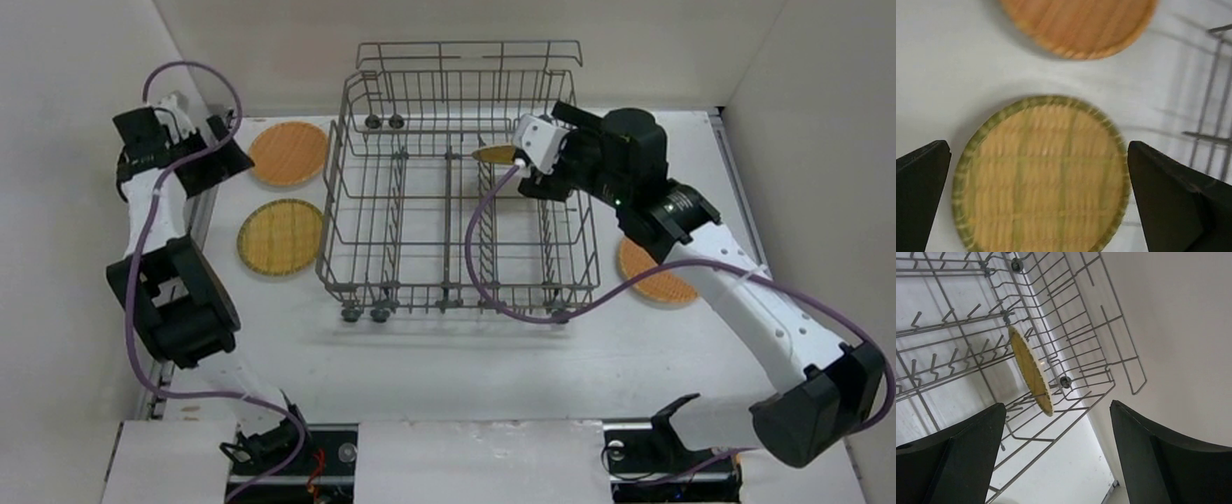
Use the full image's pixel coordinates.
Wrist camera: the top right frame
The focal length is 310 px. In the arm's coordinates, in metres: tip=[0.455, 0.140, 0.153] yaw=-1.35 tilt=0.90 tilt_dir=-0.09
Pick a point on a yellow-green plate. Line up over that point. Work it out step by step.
Yellow-green plate: at (1041, 185)
Spot straight below the gripper: (995, 127)
Offset right in the image ~ 0.046 m
Offset up in the image ~ -0.060 m
Image right, in the arm's axes = (cos(yaw), sin(yaw)) = (cos(-1.35), sin(-1.35)) = (0.219, -0.976)
Image up, in the arm's axes = (-sin(yaw), cos(yaw)) = (0.976, 0.219)
Move = offset right * image right + offset up * image up = 0.046 * (0.219, -0.976) + (-0.060) * (0.976, 0.219) = (-0.048, -0.058) m
Goal = tip + move = (0.455, 0.140) + (-0.048, -0.058) = (0.407, 0.082) m
Length of the move = sqrt((-0.048)**2 + (-0.058)**2) = 0.075 m
Lined up before moving (within 0.02 m)? 0.075 >= 0.02, so no
